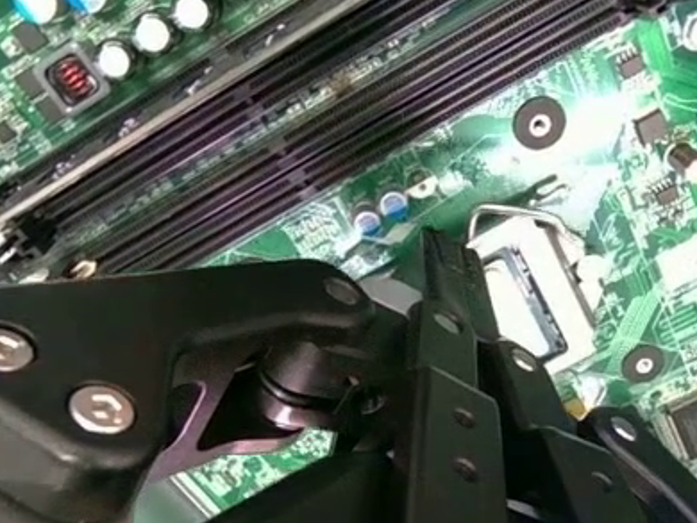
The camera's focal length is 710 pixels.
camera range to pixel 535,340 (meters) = 0.178
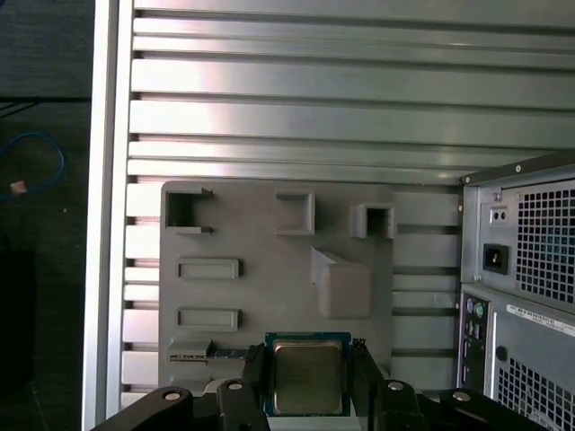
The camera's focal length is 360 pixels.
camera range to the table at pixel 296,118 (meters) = 0.340
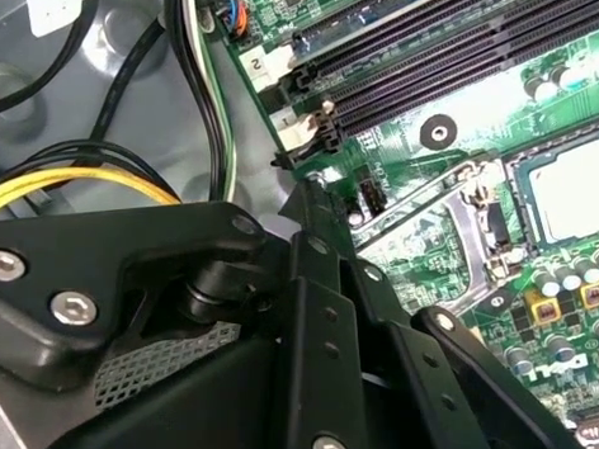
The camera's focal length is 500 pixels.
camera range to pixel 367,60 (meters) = 0.155
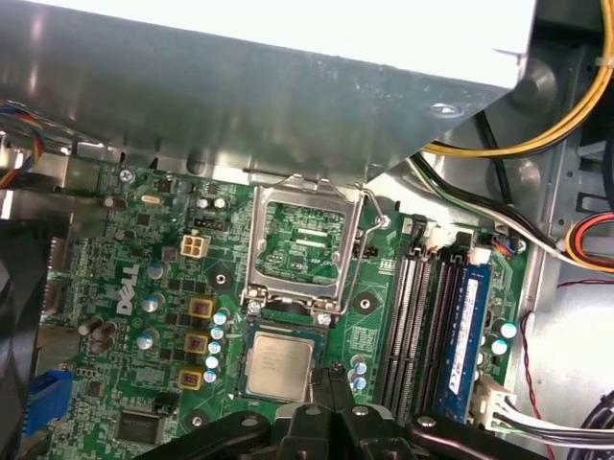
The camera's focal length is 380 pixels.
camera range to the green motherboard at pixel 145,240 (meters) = 0.194
